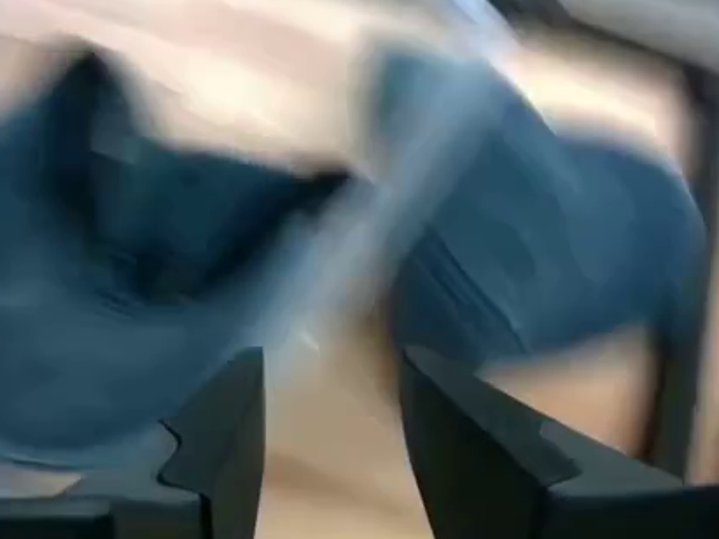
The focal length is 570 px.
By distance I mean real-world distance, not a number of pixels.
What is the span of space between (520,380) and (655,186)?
0.450 feet

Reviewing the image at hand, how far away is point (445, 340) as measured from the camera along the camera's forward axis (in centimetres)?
33.0

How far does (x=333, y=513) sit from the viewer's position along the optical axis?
301 mm

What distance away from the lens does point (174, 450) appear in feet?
0.203

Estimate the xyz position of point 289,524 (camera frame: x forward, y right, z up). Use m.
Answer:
(0.295, -0.038, -0.136)

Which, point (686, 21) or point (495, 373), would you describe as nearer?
point (495, 373)

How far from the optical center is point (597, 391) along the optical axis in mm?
343

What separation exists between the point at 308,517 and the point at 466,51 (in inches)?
12.03

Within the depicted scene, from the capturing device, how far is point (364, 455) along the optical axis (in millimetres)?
312

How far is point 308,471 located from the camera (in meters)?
0.304

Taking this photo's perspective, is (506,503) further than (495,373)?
No

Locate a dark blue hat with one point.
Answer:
(30, 319)

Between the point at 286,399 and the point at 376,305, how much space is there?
2.99 inches

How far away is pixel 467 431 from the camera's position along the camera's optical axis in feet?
0.258

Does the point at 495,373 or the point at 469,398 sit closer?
the point at 469,398

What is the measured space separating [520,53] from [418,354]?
34.5cm

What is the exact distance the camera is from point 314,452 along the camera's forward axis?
307 mm

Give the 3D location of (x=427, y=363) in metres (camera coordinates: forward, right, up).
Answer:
(0.099, 0.011, -0.016)
